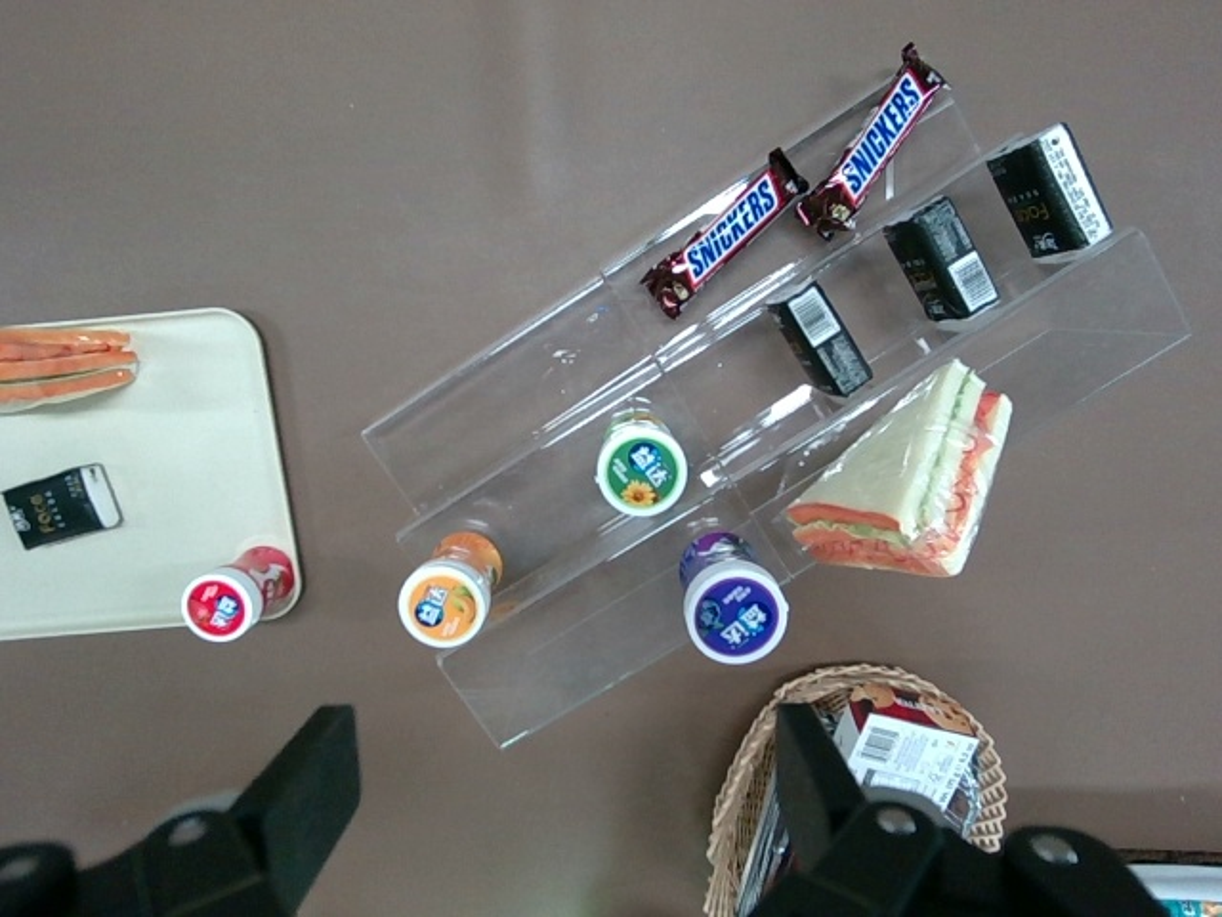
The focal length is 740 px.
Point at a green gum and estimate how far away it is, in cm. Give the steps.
Position in the image: (642, 469)
Endpoints: (628, 512), (657, 423)
Span in pixels = √((657 − 628)² + (512 − 423)²) = 94 px
Real span ≈ 5.7 cm
Depth = focal length × real span ÷ span in pixels = 740 × 5.7 ÷ 94 = 44.9 cm
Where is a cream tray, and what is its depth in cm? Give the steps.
Position in the image: (172, 400)
Endpoints: (124, 318), (152, 626)
Span in pixels = √((152 − 124)² + (626 − 318)²) = 309 px
Real span ≈ 26.8 cm
Depth = focal length × real span ÷ span in pixels = 740 × 26.8 ÷ 309 = 64.2 cm
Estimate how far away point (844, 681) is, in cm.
61.5
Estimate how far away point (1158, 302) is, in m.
0.56
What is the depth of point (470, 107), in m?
0.57
